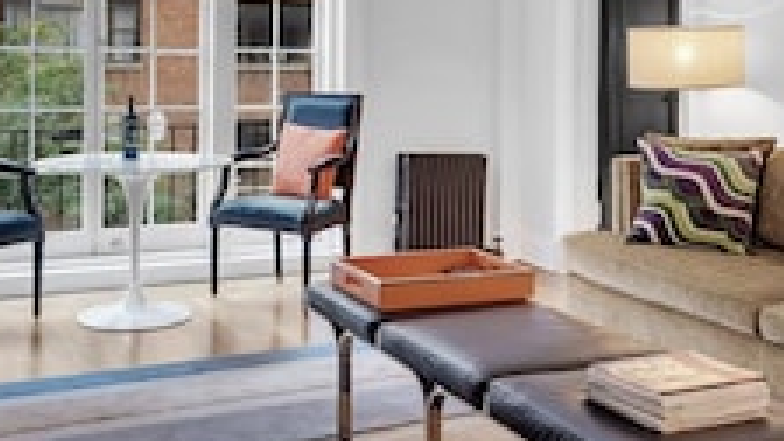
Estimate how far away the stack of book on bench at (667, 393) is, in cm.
208.0
